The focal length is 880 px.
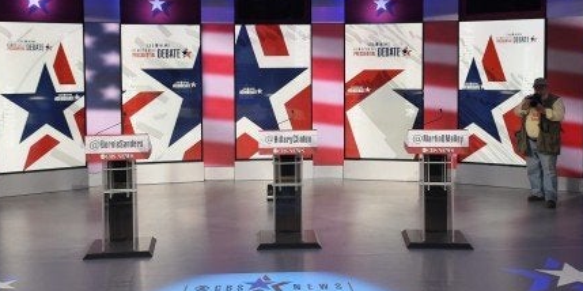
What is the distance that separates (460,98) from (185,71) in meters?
3.70

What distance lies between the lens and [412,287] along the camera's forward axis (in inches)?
248

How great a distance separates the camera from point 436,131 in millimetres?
7473

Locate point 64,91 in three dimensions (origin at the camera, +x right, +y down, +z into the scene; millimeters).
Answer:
(-2912, -689, 11250)

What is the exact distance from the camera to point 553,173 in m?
9.67

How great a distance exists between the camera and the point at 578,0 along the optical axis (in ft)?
34.8

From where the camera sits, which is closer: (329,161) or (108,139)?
(108,139)

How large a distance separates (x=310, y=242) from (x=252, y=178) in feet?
15.4

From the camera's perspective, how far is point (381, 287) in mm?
6279

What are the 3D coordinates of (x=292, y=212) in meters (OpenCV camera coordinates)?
(0.01, 0.61, 7.89)

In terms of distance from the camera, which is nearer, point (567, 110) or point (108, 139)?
point (108, 139)

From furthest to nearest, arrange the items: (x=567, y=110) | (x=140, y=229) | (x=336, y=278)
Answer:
(x=567, y=110)
(x=140, y=229)
(x=336, y=278)

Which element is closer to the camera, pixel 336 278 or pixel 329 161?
pixel 336 278

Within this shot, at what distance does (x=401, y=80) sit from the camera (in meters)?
11.9

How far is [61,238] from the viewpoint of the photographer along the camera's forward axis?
8184mm

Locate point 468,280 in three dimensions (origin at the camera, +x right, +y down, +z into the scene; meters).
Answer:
(1.31, 1.00, 6.50)

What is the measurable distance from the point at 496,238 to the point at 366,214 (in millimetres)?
1743

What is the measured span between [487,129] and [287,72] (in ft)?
9.26

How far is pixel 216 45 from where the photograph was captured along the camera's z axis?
1203 cm

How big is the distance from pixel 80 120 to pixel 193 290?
578cm

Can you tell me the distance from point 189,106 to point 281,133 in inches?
183

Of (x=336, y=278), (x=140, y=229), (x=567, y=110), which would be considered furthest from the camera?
(x=567, y=110)

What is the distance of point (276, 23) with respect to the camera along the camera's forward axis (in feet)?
39.7
